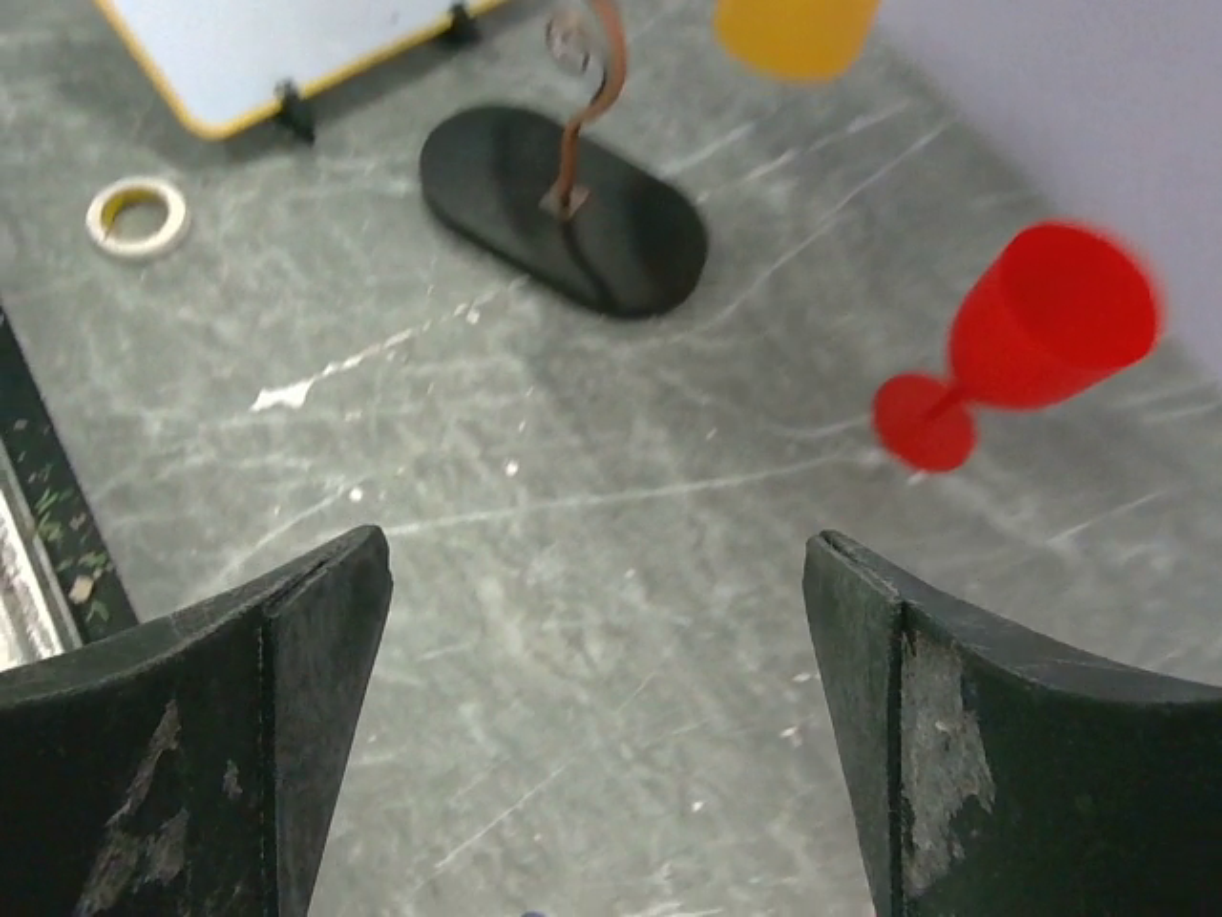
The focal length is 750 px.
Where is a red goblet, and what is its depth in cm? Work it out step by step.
Position in the image: (1062, 314)
Edge pixels: (875, 416), (1137, 262)
Span in pixels = sqrt((1137 - 875)^2 + (416 - 262)^2) = 304 px
Real span ≈ 17.8 cm
Depth = focal length * real span / span in pixels = 750 * 17.8 / 304 = 43.9 cm
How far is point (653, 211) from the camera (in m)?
0.53
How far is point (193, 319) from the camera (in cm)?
48.3
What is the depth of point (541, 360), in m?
0.50
